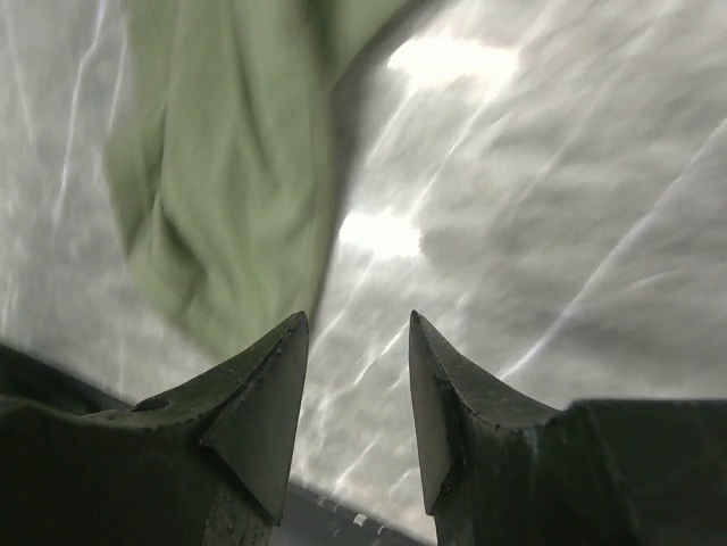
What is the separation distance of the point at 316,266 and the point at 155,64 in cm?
13.7

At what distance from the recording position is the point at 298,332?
133 mm

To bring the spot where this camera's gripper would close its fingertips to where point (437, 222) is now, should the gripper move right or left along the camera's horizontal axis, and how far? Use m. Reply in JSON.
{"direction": "right", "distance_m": 0.034}

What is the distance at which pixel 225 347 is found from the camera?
266 mm

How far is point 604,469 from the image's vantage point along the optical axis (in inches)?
1.22

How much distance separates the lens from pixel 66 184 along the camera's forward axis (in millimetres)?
284

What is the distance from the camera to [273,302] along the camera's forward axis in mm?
243

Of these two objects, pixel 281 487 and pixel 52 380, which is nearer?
pixel 281 487

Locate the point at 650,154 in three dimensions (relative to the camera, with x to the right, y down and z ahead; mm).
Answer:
(100, -42, 160)

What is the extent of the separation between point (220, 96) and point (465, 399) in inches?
8.00

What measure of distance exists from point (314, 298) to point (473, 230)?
90mm

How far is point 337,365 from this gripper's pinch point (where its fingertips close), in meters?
0.095

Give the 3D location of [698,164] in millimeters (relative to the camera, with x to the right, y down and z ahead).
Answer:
(114, -37, 155)

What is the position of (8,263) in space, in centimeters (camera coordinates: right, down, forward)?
(-27.3, -0.6, 33.1)

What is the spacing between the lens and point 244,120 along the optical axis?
0.221 m

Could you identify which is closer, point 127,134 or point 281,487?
point 281,487

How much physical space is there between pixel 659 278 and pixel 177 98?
0.787ft

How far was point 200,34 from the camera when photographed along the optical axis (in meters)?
0.218

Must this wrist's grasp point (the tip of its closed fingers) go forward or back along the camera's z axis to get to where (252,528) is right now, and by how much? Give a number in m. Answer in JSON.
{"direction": "back", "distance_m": 0.062}

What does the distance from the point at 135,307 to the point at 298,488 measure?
0.155 m

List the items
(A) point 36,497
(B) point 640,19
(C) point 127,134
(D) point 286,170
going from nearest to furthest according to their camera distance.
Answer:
(A) point 36,497
(B) point 640,19
(D) point 286,170
(C) point 127,134

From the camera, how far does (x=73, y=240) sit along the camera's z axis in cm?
29.5

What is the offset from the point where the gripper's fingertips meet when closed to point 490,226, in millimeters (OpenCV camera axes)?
(55, -37, 39)

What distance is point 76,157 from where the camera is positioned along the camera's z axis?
0.274m

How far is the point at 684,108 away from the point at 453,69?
0.083 meters

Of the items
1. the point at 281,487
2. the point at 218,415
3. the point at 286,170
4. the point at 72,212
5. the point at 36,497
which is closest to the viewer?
the point at 36,497

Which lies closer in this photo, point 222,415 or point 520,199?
point 222,415
